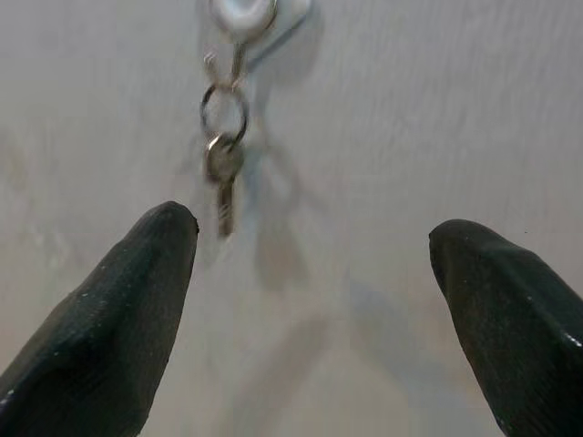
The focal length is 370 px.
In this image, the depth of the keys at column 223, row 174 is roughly 19.1 cm.
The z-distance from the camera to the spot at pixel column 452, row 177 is 13.9 cm.
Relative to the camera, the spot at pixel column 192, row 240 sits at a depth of 9.5 cm.
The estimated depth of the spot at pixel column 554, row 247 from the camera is 13.0 cm.
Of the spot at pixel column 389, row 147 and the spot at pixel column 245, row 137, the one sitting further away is the spot at pixel column 245, row 137.
